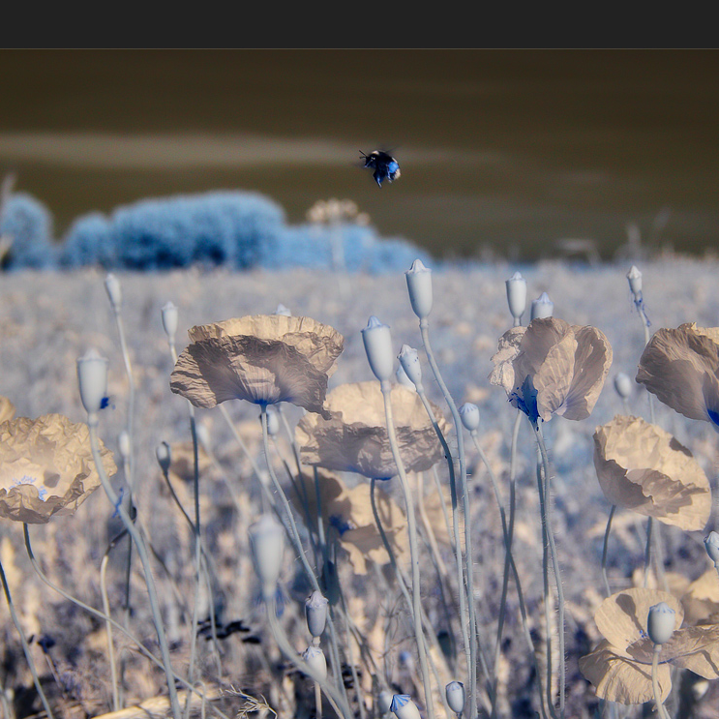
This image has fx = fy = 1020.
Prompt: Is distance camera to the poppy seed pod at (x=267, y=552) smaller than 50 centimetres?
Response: Yes

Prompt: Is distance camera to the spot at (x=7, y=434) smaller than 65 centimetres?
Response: Yes

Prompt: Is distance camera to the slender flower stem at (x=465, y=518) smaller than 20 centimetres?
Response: No

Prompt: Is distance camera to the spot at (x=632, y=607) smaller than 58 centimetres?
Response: Yes

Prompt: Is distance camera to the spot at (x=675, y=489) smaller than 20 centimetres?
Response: No

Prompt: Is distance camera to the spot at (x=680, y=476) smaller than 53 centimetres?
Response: Yes

